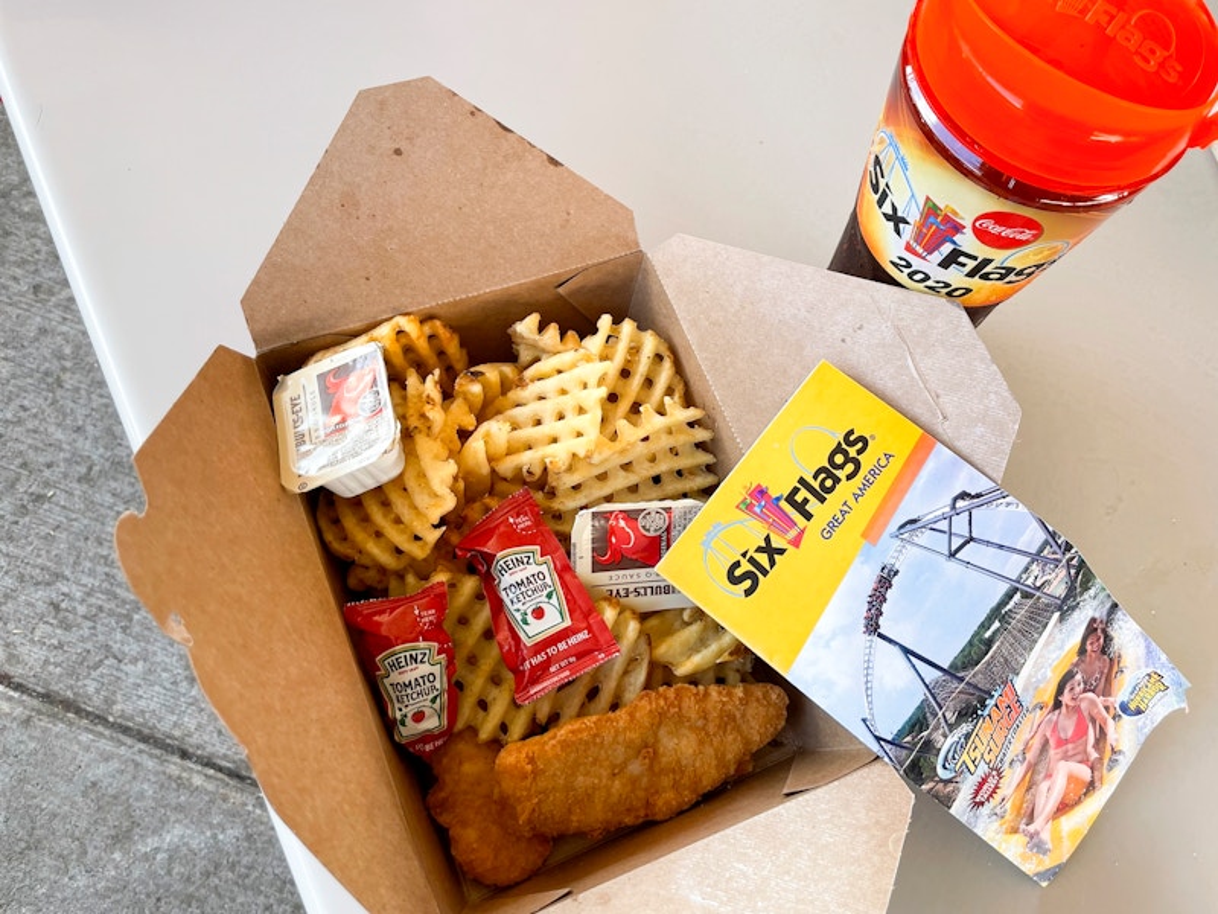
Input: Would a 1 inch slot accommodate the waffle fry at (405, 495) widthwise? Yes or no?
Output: no
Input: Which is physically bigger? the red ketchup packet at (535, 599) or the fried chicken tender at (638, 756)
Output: fried chicken tender
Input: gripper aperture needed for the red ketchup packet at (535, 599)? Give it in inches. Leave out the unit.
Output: 1.4
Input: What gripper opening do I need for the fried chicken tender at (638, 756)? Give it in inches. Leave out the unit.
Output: 1.7
